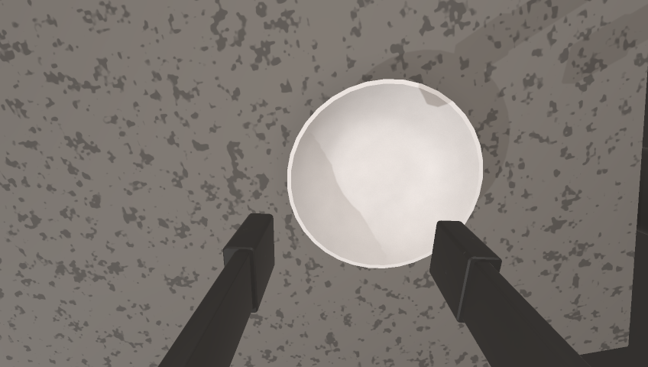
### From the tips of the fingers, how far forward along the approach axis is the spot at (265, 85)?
5.4 in

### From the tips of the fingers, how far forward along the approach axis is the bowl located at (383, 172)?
5.3 in

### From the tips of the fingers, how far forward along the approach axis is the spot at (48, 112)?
5.1 in

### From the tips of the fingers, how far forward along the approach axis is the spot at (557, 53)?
5.6 in

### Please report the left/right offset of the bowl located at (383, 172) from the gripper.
1.4 in to the right

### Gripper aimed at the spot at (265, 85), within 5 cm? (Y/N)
N

